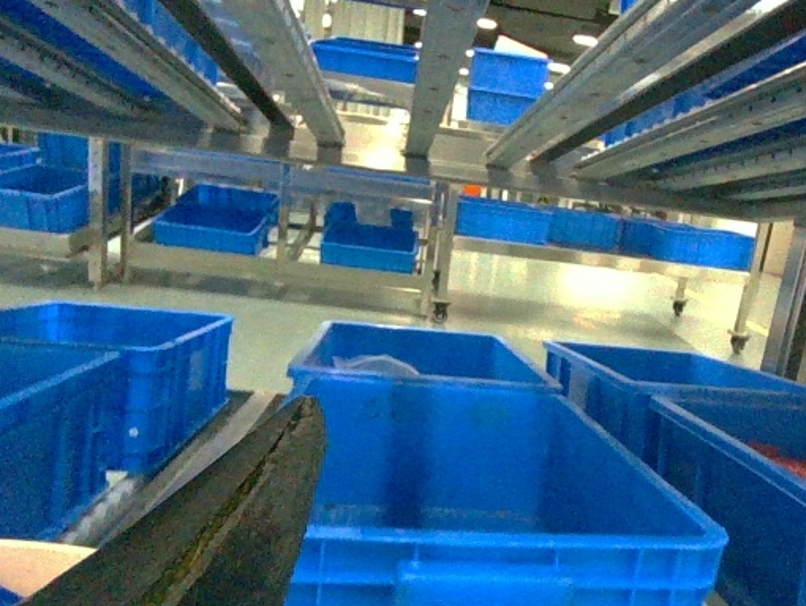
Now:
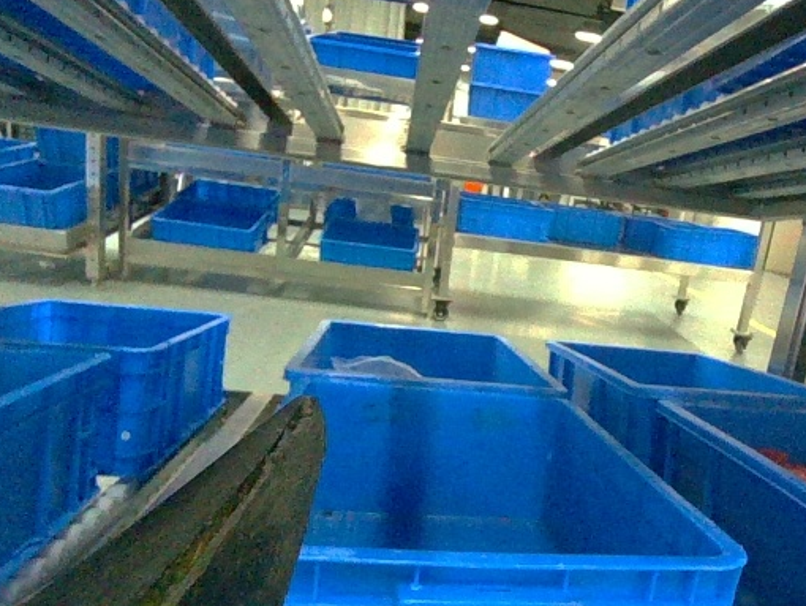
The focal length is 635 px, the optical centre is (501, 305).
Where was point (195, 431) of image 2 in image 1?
[199, 429]
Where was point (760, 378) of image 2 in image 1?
[754, 377]
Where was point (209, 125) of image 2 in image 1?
[212, 130]
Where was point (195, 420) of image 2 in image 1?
[199, 418]
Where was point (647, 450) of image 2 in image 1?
[640, 443]
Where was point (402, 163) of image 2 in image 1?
[401, 167]
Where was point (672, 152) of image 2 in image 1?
[664, 155]
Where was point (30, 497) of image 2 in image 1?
[44, 489]
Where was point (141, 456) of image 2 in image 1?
[148, 452]
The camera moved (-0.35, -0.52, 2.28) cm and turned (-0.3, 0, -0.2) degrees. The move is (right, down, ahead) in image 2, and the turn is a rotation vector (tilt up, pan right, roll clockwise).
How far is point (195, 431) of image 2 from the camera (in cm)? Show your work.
In image 1: (199, 429)
Lens distortion: small
Without the rotation = (199, 429) rotated by (0.3, 0, 0.2) degrees = (199, 424)
Parallax in y = 424 - 431 = -7 px, too small to triangulate
Estimated depth ≈ 96.6 cm
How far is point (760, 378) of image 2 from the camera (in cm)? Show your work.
In image 1: (754, 377)
Lens distortion: small
Without the rotation = (754, 377) rotated by (0.3, 0, 0.2) degrees = (754, 375)
Parallax in x = 754 - 760 = -6 px, too small to triangulate
Estimated depth ≈ 108.3 cm
